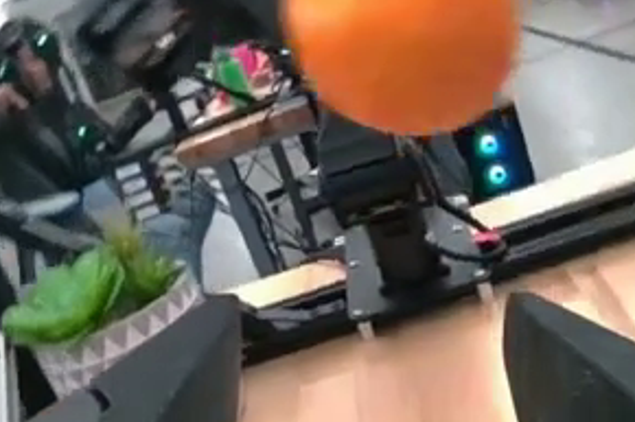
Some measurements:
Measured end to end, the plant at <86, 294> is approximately 118 mm.
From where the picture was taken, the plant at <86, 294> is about 509 mm away.
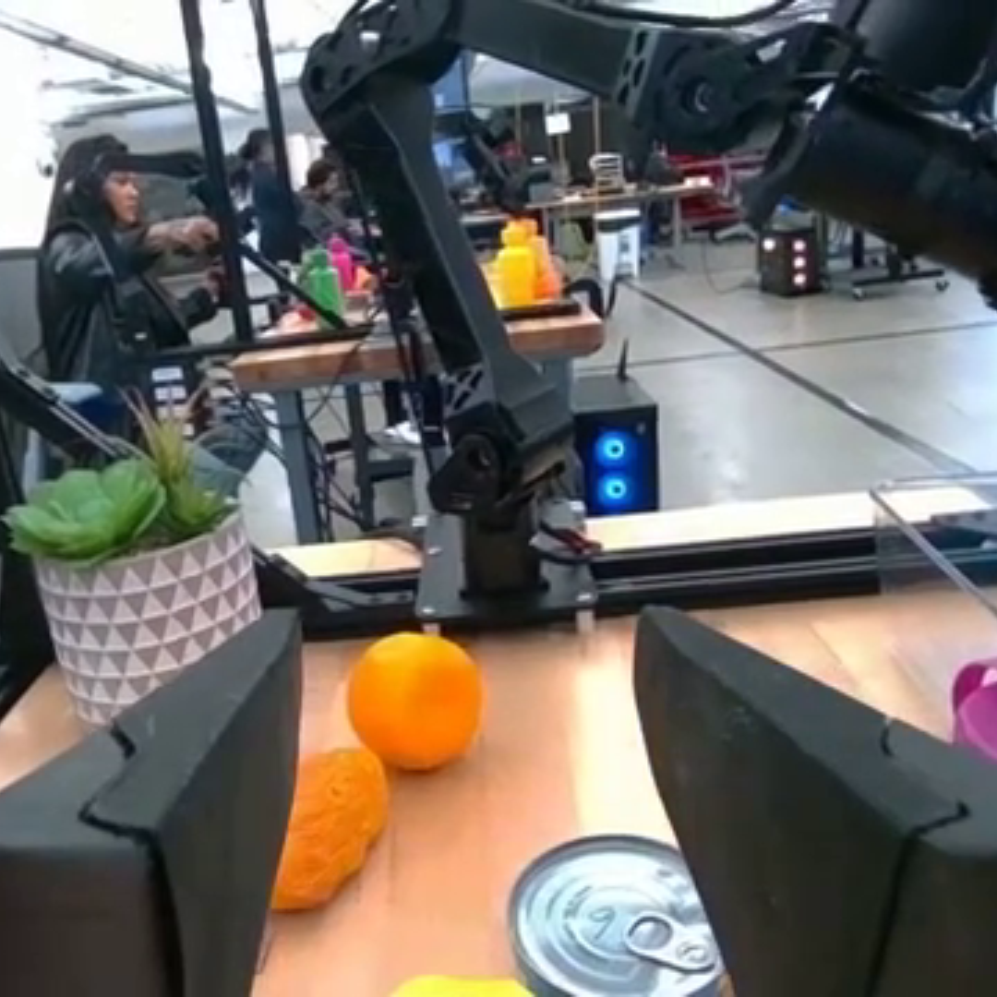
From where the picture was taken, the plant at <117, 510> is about 524 mm away.
